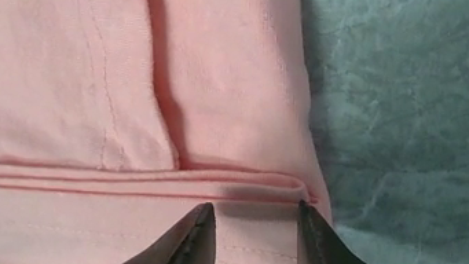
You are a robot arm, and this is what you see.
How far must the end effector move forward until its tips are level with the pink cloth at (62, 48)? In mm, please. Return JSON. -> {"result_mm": 43}
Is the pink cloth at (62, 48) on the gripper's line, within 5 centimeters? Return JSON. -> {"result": false}
